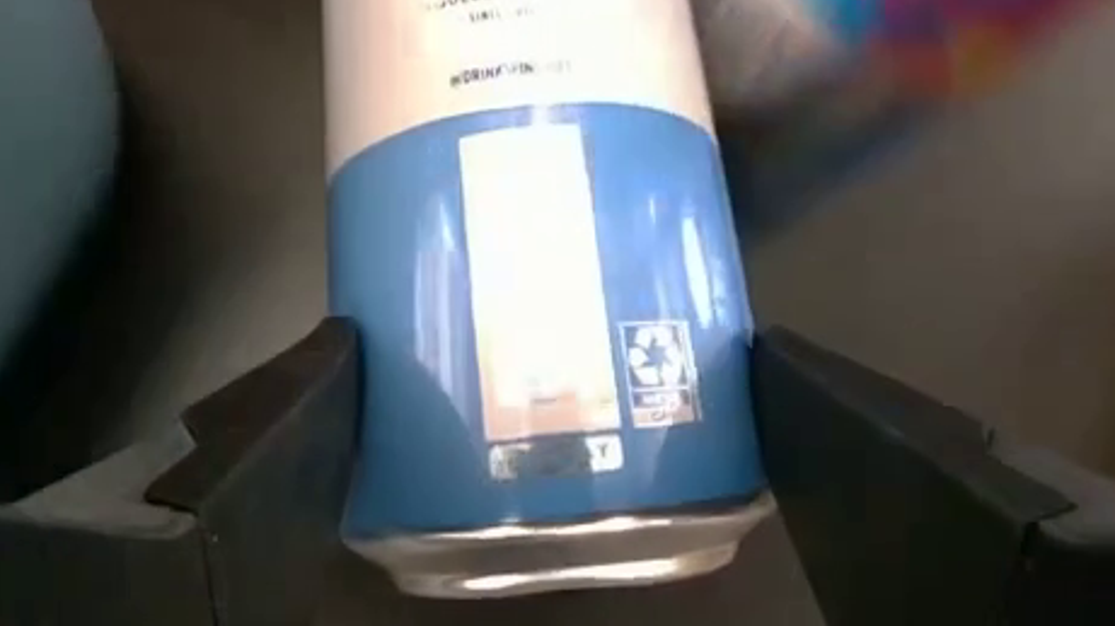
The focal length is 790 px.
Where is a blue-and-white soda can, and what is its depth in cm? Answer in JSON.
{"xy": [535, 267], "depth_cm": 9.6}
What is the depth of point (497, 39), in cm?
10.5
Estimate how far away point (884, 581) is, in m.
0.076
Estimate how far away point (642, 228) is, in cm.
9.9
